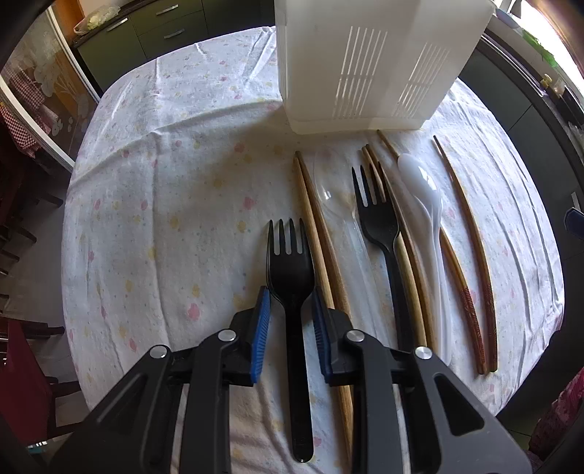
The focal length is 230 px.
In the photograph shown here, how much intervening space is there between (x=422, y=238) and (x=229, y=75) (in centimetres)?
24.9

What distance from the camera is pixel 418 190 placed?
137 millimetres

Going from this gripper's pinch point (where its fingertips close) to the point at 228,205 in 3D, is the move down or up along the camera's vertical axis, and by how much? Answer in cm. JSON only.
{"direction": "up", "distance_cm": 5.7}

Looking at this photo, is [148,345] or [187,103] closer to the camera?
[148,345]

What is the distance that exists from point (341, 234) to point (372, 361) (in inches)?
3.53

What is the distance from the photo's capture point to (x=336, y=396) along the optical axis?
0.111 m

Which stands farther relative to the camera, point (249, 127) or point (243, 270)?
point (249, 127)

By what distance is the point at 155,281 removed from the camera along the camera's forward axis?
129 millimetres

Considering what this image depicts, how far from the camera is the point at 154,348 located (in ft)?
0.206

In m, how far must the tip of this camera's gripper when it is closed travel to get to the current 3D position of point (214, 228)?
0.065

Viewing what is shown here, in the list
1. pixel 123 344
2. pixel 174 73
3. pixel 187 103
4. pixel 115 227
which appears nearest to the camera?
pixel 123 344

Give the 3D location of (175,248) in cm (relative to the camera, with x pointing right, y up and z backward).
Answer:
(-7.6, -0.6, -13.6)

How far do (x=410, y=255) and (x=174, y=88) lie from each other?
0.290 meters

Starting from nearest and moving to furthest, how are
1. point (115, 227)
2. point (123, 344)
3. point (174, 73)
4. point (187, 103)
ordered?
point (123, 344) → point (115, 227) → point (187, 103) → point (174, 73)

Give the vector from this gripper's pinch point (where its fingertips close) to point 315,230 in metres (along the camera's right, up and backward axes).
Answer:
(0.016, 0.040, -0.010)

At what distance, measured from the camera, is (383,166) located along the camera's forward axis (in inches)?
6.16

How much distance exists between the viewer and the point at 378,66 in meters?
0.102

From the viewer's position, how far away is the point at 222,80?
0.191 meters

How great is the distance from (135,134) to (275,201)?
169mm

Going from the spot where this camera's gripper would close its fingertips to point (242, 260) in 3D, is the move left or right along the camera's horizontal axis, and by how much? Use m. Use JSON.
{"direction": "left", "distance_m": 0.029}

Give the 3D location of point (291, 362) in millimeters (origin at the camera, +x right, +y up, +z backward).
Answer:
(1, -69, -113)

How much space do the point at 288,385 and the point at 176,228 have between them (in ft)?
0.406

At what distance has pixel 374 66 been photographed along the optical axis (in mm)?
103

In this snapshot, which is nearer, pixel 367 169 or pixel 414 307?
pixel 414 307

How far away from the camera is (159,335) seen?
11.9cm

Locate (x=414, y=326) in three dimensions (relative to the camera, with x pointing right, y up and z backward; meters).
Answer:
(0.080, -0.056, -0.121)

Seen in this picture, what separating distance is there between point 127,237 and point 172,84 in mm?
195
